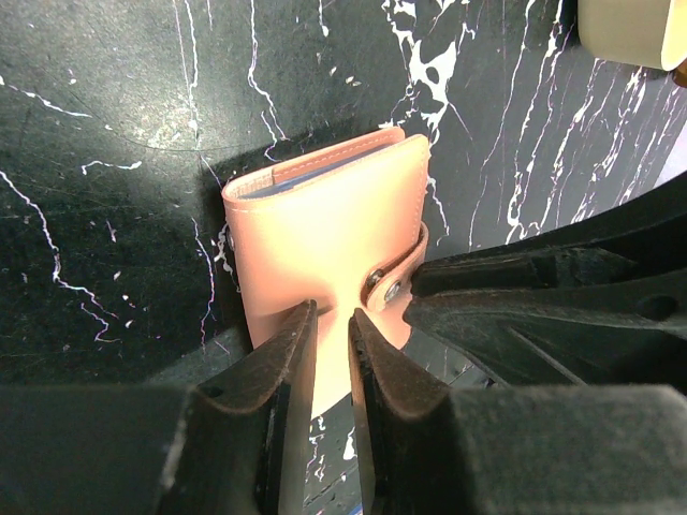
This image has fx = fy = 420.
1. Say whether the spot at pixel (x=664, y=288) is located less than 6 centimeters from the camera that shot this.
No
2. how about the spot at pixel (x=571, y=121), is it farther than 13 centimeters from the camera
Yes
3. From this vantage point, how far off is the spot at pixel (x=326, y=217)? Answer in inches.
It's roughly 5.1 inches from the lens.
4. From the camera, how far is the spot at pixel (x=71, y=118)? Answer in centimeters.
Close to 8.9 centimeters.
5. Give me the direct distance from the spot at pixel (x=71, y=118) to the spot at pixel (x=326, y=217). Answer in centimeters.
My estimate is 6.9 centimeters.
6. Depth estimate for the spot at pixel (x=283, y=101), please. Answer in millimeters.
The depth is 122 millimeters.
